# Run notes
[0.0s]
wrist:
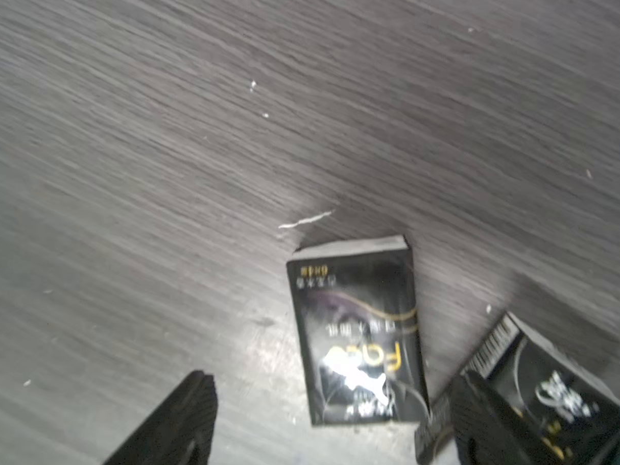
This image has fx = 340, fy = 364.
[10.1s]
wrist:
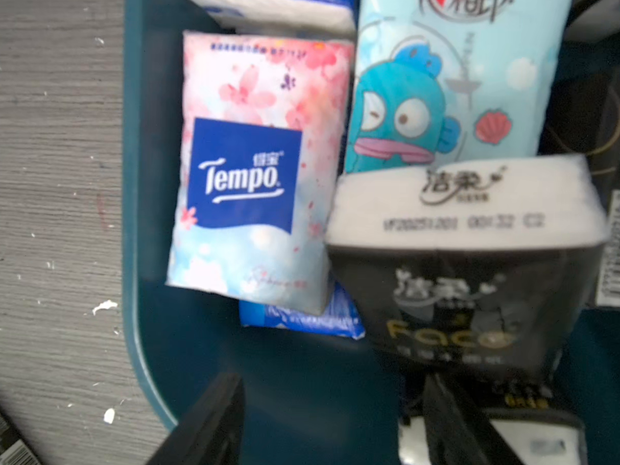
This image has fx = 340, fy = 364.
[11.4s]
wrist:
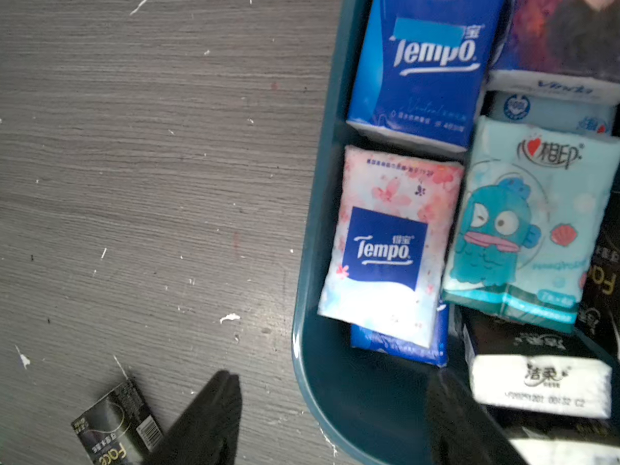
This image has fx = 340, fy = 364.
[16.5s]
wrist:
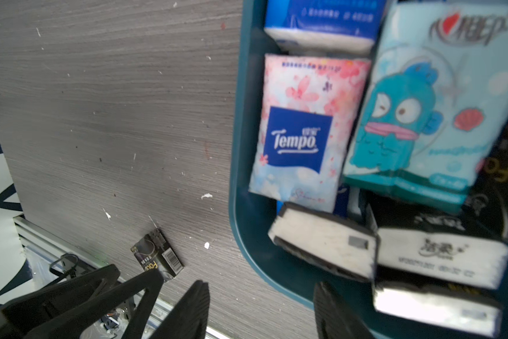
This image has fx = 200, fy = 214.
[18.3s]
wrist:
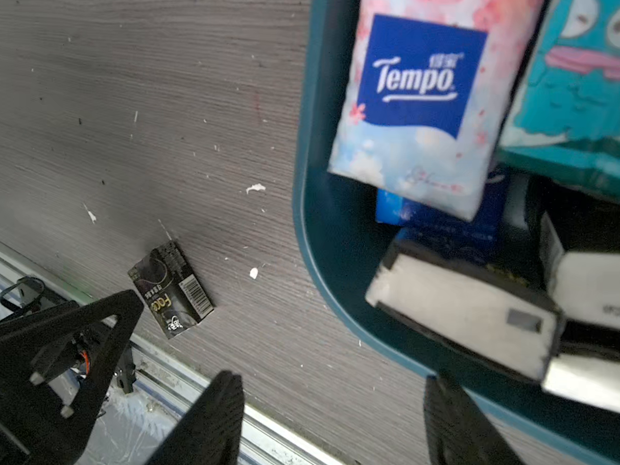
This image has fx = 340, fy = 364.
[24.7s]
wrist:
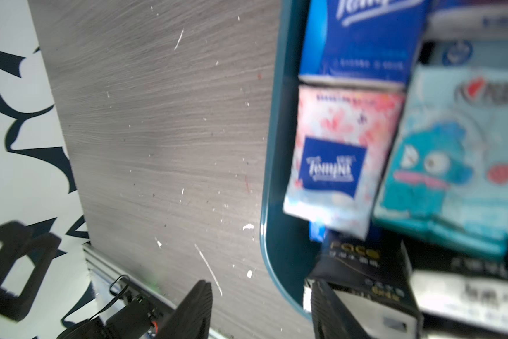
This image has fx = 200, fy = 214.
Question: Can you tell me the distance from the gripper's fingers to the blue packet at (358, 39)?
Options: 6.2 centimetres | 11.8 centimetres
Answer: 11.8 centimetres

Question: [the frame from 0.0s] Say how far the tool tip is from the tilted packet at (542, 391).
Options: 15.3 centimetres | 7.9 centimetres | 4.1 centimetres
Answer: 7.9 centimetres

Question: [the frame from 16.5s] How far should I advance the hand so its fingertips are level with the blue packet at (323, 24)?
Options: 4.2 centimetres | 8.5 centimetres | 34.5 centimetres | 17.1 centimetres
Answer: 4.2 centimetres

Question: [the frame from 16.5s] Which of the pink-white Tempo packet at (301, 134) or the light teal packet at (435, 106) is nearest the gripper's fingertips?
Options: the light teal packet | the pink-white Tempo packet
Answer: the pink-white Tempo packet

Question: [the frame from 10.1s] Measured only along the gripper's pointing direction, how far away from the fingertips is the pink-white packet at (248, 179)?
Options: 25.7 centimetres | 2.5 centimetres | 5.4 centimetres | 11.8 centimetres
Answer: 2.5 centimetres

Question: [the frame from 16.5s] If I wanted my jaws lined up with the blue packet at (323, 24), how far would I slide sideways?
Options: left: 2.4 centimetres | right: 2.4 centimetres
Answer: right: 2.4 centimetres

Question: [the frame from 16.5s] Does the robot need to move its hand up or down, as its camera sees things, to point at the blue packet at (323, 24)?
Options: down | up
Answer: up

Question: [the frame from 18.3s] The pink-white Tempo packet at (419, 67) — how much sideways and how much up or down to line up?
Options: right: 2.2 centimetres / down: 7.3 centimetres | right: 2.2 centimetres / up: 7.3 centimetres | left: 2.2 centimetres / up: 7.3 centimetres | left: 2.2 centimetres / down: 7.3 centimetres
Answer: right: 2.2 centimetres / up: 7.3 centimetres

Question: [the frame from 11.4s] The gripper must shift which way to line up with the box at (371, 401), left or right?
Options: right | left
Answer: right

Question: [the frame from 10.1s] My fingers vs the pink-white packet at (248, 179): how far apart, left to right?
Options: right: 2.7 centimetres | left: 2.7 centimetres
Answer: left: 2.7 centimetres

